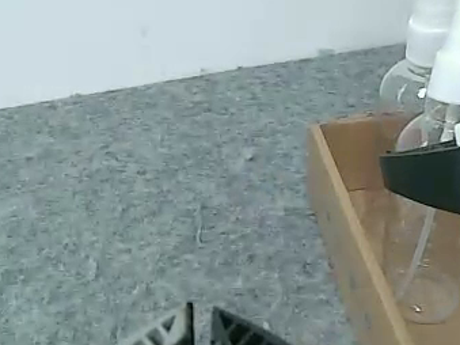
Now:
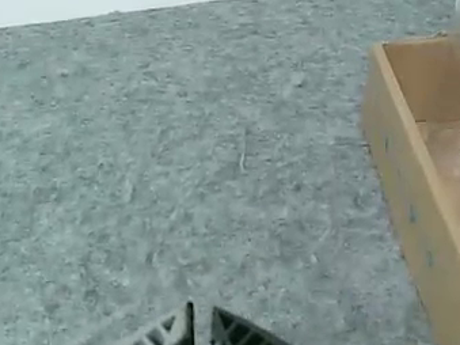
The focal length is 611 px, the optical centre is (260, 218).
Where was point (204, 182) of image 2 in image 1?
[163, 257]
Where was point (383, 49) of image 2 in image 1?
[320, 129]
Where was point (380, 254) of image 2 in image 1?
[328, 318]
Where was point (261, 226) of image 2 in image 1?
[217, 296]
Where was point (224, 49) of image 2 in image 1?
[180, 127]
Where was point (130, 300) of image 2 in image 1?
out of view
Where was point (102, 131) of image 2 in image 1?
[66, 211]
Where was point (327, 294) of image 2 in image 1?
out of view
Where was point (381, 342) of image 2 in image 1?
out of view
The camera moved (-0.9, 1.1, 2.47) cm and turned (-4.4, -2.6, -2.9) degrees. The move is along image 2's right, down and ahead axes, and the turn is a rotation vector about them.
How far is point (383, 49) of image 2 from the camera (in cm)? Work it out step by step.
Match in image 1: (320, 129)
Lens distortion: small
Corrected for the turn = (320, 129) rotated by (4.4, 2.6, 2.9) degrees = (355, 84)
Disparity in y = 84 - 49 = 35 px
Pixels from centre = 84 - 218 = -134 px
Depth = (focal length * move down - pixels from centre * move ahead) / disparity = (611 * 1.1 - (-134) * 2.47) / 35 = (672.1 - (-330.98)) / 35 = 1003.08 / 35 = 28.7 cm
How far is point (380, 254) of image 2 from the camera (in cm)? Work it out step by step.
Match in image 1: (328, 318)
Lens distortion: small
Corrected for the turn = (328, 318) rotated by (4.4, 2.6, 2.9) degrees = (351, 275)
Disparity in x = 351 - 380 = -29 px
Pixels from centre = 351 - 260 = 91 px
Depth = (focal length * move right - pixels from centre * move ahead) / disparity = (611 * (-0.9) - 91 * 2.47) / (-29) = (-549.9 - 224.77) / (-29) = -774.67 / (-29) = 26.7 cm
